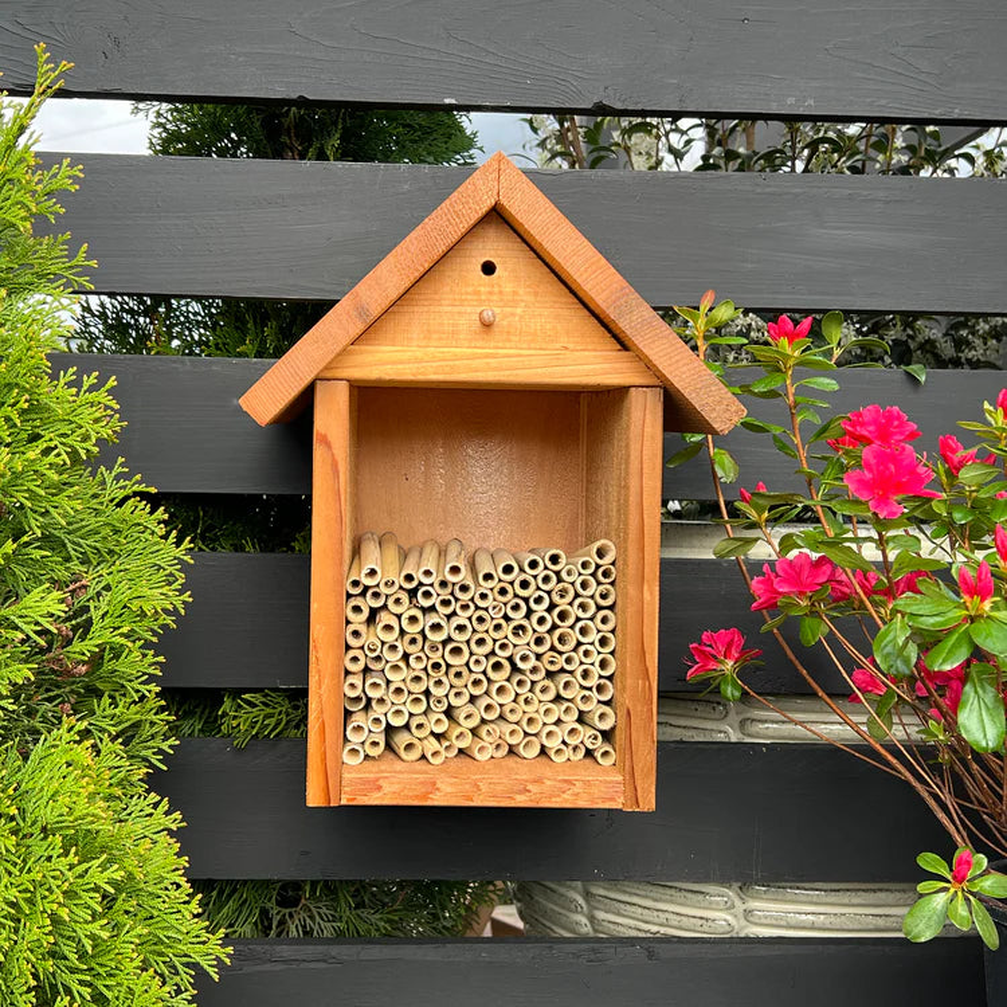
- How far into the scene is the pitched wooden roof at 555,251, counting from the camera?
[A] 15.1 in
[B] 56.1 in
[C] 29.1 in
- C
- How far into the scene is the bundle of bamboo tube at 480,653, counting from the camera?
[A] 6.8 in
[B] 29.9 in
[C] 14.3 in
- B
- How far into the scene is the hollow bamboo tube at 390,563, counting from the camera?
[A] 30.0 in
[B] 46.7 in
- A
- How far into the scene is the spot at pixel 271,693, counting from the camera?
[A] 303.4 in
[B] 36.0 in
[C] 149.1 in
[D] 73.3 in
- B
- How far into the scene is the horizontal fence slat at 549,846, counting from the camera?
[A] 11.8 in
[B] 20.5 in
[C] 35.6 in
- C
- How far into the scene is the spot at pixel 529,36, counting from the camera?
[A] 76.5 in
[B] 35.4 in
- B
